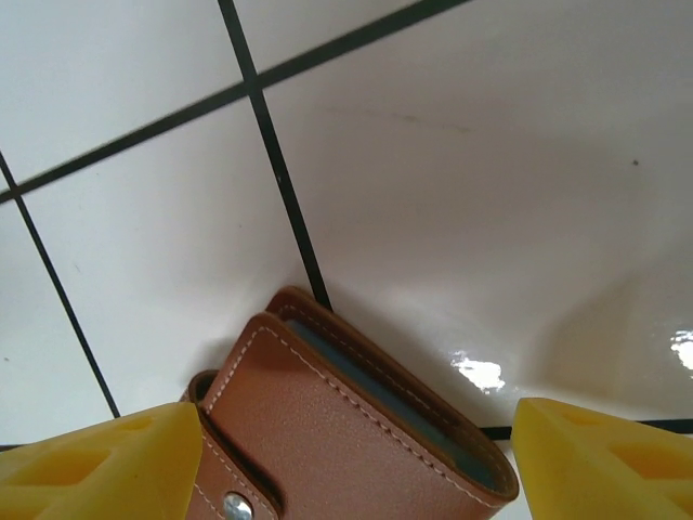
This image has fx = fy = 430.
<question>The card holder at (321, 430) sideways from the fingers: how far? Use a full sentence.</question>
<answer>The lateral shift required before the jaws line up with the card holder is 0.8 cm to the left.</answer>
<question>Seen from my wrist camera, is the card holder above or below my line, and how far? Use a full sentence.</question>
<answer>In the wrist camera image, the vertical offset of the card holder from the gripper's pointing line is 1.0 cm down.</answer>
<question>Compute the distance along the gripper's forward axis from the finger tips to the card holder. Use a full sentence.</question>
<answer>The card holder lies ahead of the gripper tips, along the gripper axis, by 0.7 cm.</answer>
